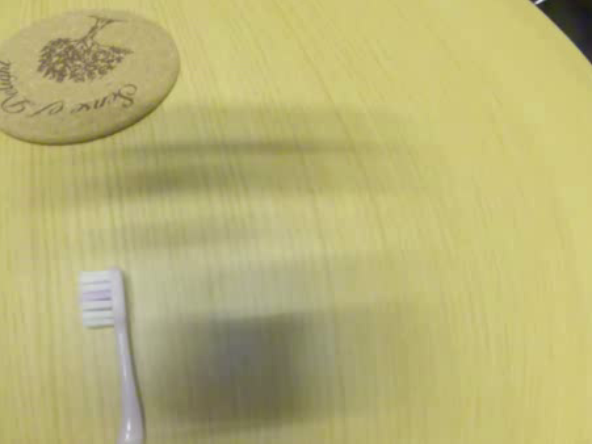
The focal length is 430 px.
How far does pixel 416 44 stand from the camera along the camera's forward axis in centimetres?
21.9

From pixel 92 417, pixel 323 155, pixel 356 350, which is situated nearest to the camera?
pixel 92 417

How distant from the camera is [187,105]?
163mm

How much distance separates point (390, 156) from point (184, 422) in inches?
5.57

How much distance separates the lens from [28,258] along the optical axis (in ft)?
0.41

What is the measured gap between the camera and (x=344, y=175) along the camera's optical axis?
0.17 meters

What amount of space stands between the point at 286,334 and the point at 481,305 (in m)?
0.09

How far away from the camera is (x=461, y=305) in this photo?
0.16 m

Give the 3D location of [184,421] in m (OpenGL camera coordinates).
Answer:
(-0.033, -0.073, -0.119)

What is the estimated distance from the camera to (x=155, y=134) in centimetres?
15.5

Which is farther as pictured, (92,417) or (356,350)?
(356,350)

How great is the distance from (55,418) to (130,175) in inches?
4.02

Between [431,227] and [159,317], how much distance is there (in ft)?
0.38

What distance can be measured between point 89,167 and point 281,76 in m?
0.09

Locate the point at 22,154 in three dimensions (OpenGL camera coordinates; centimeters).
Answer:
(-10.1, 3.5, -13.9)

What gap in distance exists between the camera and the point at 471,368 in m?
0.15

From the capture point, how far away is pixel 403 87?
0.20 metres

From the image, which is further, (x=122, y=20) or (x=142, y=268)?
(x=122, y=20)

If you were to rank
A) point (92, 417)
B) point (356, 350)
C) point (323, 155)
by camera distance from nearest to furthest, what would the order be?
point (92, 417) < point (356, 350) < point (323, 155)

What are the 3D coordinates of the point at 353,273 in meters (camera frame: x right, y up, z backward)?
(0.021, -0.020, -0.153)

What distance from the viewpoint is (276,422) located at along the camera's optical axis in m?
0.13

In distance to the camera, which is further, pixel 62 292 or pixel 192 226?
pixel 192 226

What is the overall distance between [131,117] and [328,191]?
8.1 centimetres
